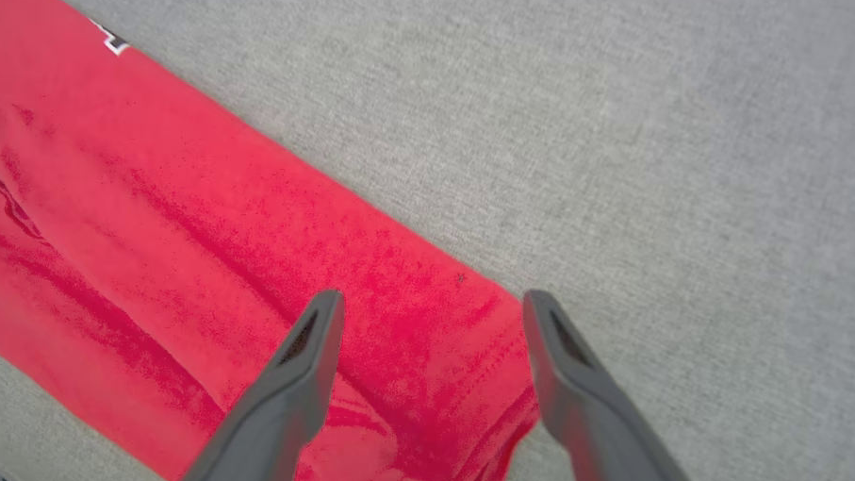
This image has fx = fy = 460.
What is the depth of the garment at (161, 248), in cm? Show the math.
Physical size: about 13.8 cm
Endpoints: (61, 402), (244, 123)
Size in the image = sqrt((244 - 61)^2 + (402 - 123)^2) = 334 px
Depth = focal length * physical size / size in the image = 460 * 13.8 / 334 = 19.0 cm
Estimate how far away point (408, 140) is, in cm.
19.3
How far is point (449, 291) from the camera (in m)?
0.18
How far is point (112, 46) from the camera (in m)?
0.21
